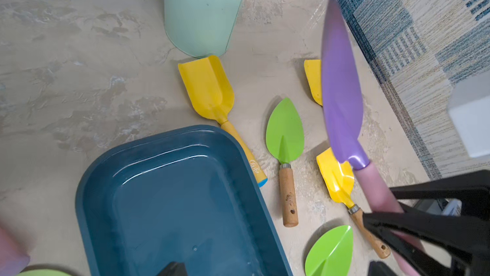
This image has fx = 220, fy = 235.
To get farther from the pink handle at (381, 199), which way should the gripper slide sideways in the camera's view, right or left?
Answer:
left
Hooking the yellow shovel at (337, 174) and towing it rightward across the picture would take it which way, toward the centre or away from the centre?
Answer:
away from the centre
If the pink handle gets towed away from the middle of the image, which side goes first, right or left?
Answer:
right
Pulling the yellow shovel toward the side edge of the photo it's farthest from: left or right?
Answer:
left
